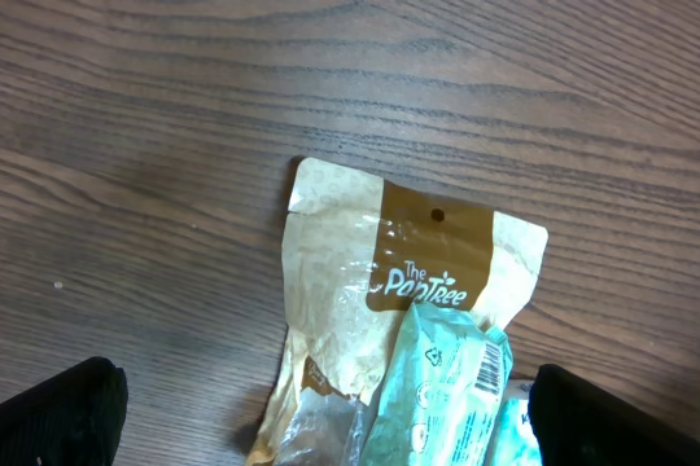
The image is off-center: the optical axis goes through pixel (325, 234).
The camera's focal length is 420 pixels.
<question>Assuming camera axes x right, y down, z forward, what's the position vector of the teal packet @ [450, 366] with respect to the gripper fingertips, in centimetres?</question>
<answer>(6.1, 3.0, 10.6)</answer>
